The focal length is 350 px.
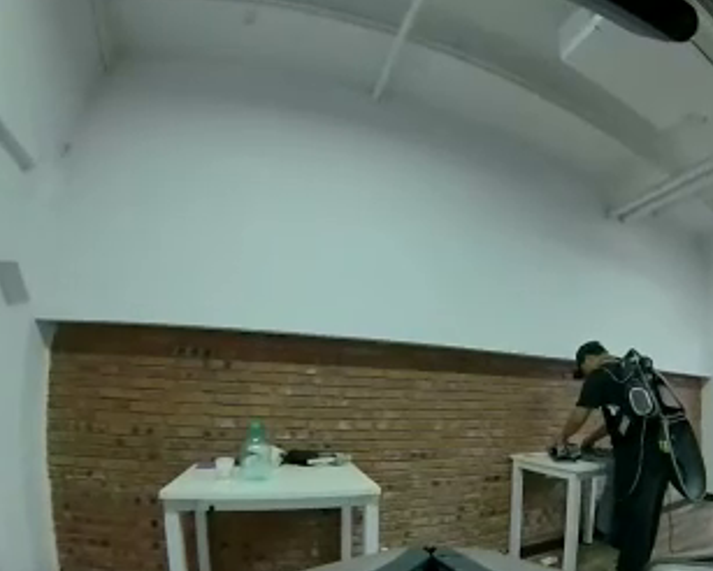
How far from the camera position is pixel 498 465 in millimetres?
1920

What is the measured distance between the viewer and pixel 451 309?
2.057 meters

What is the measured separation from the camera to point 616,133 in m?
2.347

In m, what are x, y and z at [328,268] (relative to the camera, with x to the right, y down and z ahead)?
(-0.152, -0.096, 1.965)

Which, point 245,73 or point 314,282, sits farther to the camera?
point 245,73

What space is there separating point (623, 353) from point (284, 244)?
2.678 m

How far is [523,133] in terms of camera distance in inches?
104.66

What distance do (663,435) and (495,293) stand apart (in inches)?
51.41

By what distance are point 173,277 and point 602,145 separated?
325.4cm

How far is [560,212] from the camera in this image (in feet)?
8.476

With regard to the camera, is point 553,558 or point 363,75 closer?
point 553,558

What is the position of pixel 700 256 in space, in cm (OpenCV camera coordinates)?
(410.8, -63.9, 316.4)

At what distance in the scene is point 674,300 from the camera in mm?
2752

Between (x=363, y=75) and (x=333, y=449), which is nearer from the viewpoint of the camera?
(x=333, y=449)

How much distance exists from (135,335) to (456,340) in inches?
70.09

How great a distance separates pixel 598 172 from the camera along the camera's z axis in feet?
9.348

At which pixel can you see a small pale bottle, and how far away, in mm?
(256, 453), 1357 mm

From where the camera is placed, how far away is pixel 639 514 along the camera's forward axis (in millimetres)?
1109
